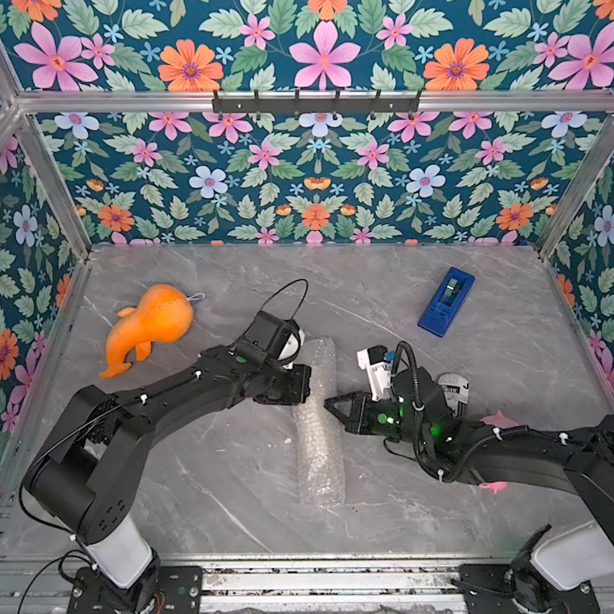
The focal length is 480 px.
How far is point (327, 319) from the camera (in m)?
1.103
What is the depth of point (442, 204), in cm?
117.3
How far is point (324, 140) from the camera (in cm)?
104.7
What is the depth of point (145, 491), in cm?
85.7
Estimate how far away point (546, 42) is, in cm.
87.8
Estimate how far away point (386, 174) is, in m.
1.111
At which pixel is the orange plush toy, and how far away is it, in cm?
(163, 313), 99.9 cm
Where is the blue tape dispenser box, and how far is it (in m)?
(437, 318), 1.025 m
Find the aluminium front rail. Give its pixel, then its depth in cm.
(429, 593), 76.5 cm
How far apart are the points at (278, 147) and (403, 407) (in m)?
0.624
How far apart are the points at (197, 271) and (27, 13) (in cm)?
59.7
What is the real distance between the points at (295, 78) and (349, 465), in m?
0.733
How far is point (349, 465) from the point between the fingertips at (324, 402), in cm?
13.0
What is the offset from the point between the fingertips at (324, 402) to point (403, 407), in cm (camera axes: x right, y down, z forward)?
10.2, -2.9, -16.1
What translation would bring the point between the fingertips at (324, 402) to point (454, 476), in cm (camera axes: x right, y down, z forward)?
16.3, 5.6, -19.6
